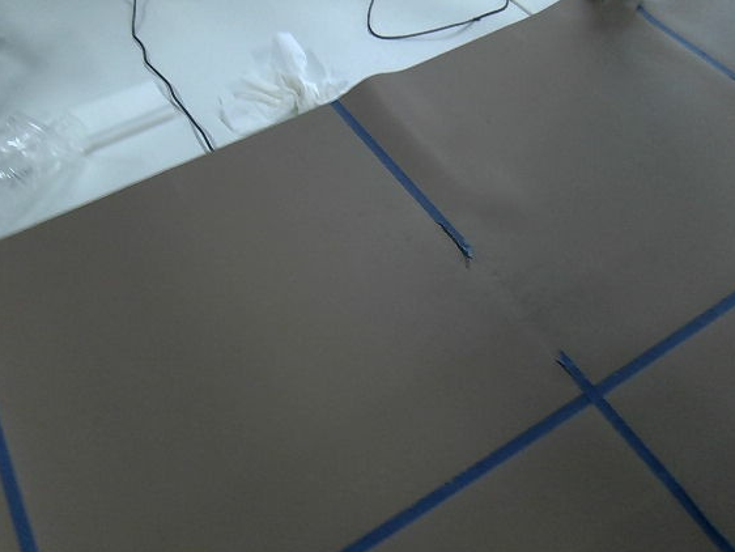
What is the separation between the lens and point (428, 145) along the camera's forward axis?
0.64 m

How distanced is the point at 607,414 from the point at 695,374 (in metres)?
0.08

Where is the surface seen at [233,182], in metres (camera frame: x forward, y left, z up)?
(0.621, 0.137, 0.096)

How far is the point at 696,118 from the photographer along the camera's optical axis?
647 mm

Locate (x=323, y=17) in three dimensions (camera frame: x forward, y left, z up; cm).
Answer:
(113.0, 8.1, 47.7)

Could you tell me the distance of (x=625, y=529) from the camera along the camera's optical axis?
42.7cm

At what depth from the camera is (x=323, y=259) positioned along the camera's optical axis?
0.56 metres

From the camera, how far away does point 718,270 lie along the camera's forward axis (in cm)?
54.3

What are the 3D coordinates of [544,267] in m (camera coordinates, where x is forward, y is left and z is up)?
(0.551, -0.159, 0.008)

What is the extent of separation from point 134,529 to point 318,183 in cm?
35.3

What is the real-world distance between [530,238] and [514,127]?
14.7 cm

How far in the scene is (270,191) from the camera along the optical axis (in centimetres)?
61.3

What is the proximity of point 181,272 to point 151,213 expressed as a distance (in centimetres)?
8.4

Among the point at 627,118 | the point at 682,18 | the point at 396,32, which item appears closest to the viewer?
the point at 627,118

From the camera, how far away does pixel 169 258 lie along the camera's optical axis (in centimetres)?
57.0

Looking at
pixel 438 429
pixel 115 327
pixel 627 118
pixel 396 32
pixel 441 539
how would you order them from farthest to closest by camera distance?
1. pixel 396 32
2. pixel 627 118
3. pixel 115 327
4. pixel 438 429
5. pixel 441 539

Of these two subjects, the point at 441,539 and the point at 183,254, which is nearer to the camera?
the point at 441,539

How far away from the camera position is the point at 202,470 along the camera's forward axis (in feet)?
1.50

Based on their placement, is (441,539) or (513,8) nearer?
(441,539)

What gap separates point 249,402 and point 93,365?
14.2 cm

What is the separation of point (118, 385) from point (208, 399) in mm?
79

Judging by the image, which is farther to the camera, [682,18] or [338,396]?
[682,18]

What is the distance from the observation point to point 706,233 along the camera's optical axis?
0.57 meters
